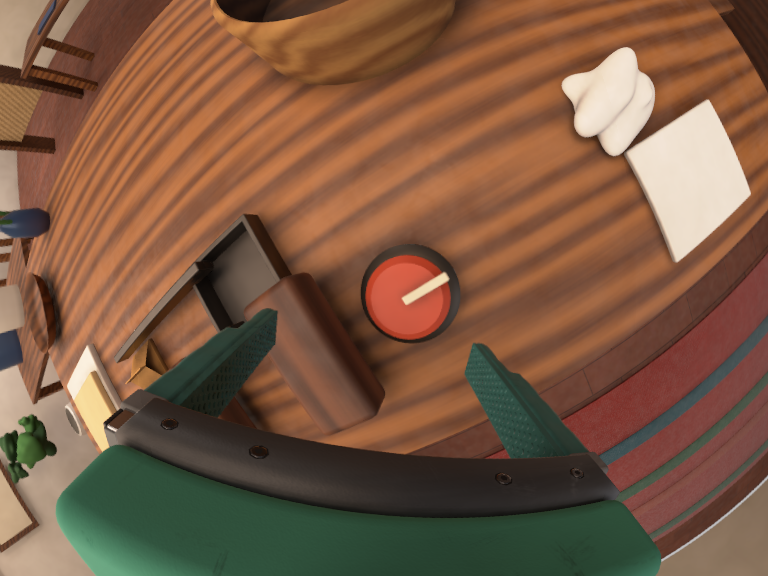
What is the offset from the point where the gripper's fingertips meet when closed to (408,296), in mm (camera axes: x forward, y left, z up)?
(137, -33, 28)

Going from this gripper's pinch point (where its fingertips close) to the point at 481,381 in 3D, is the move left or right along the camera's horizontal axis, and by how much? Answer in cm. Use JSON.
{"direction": "right", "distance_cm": 6.4}

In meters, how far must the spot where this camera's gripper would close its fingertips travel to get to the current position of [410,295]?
0.14

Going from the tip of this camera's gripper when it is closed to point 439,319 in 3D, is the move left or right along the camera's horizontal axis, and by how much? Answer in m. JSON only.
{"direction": "right", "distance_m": 0.068}

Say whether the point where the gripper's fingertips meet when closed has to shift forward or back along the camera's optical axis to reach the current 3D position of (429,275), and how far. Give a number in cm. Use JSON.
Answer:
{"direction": "forward", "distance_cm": 13.7}

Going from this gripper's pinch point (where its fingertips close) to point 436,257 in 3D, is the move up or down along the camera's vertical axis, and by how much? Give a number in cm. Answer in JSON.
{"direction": "up", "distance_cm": 7.1}

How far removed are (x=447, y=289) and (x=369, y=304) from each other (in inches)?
3.51

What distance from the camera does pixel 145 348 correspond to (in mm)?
483

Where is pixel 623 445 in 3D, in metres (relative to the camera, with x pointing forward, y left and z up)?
(1.076, -1.117, -0.734)

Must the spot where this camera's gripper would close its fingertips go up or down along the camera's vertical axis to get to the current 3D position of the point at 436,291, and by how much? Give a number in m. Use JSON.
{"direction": "up", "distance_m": 0.033}

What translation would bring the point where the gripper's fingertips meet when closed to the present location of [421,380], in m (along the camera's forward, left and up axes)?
(0.195, -0.055, -0.082)

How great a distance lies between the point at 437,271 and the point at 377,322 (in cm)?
9.0

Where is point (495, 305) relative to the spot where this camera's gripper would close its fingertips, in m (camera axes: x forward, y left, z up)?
(0.161, -0.139, 0.016)

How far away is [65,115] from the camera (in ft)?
5.17

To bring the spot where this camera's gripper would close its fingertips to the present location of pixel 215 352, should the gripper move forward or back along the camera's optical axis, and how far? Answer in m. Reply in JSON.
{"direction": "back", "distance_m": 0.082}

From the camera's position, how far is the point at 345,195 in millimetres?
382

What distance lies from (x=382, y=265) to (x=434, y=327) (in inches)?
3.55

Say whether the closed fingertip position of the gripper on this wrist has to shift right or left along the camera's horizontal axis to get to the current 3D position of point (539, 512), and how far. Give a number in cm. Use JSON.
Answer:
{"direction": "right", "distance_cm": 4.2}

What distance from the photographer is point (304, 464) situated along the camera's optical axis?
0.204 ft

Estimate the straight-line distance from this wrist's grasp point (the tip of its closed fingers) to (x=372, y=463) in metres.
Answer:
0.14
